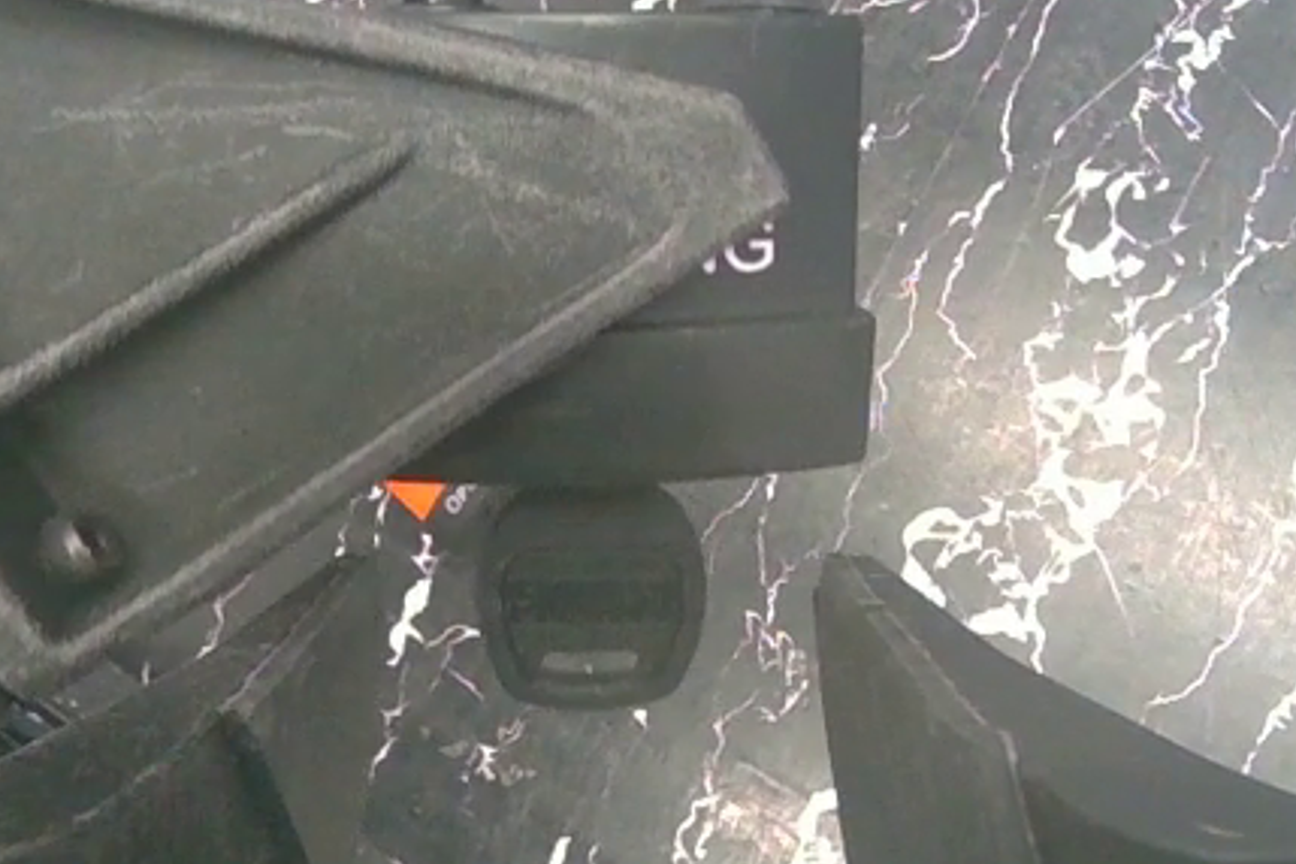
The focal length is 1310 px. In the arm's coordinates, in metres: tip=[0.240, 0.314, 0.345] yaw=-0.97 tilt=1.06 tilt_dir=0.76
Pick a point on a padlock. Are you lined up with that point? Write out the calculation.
Padlock: pixel (717, 388)
Where the gripper would land if lowered straight down: (602, 582)
Gap right in the picture ≈ 0.017 m
Gap up in the picture ≈ 0.019 m
Picture right, in the arm's axes = (cos(yaw), sin(yaw)) = (cos(-0.97), sin(-0.97)) = (0.565, -0.825)
Picture up, in the arm's axes = (-sin(yaw), cos(yaw)) = (0.825, 0.565)
Move = gap right × picture right + gap up × picture up = 0.017 × (0.565, -0.825) + 0.019 × (0.825, 0.565) = (0.025, -0.003) m
New position = tip + move = (0.240, 0.314) + (0.025, -0.003) = (0.265, 0.311) m
Distance to move = √(0.025² + (-0.003)²) = 0.025 m
Lined up (within 0.02 m)? 0.025 ≥ 0.02, so no
